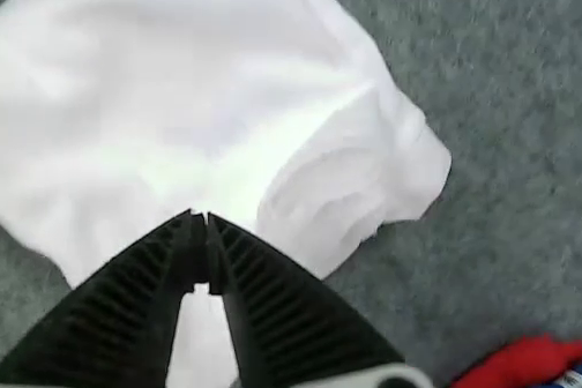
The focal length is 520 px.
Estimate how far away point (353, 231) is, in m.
0.230
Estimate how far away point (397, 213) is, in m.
0.232
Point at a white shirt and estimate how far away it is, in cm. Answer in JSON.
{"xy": [144, 83], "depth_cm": 20.7}
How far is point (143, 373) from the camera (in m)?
0.089
